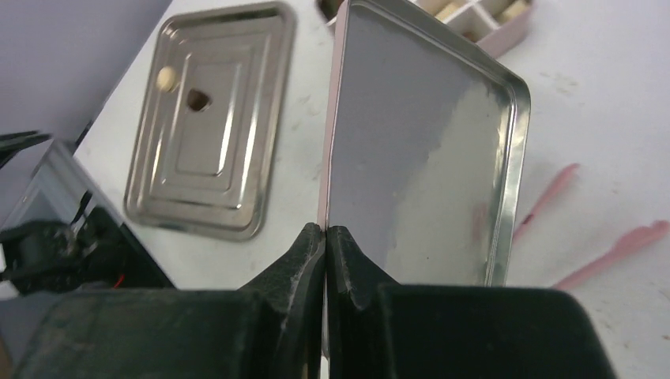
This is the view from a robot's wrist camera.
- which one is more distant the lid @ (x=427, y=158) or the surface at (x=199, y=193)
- the surface at (x=199, y=193)
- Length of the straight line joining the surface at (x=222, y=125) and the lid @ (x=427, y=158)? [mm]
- 383 millimetres
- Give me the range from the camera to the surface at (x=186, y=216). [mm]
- 504 millimetres
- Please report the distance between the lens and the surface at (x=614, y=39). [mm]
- 345 millimetres
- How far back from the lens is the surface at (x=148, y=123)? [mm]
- 558 millimetres
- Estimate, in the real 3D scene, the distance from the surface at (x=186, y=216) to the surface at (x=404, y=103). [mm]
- 414 millimetres
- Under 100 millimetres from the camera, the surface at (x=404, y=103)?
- no
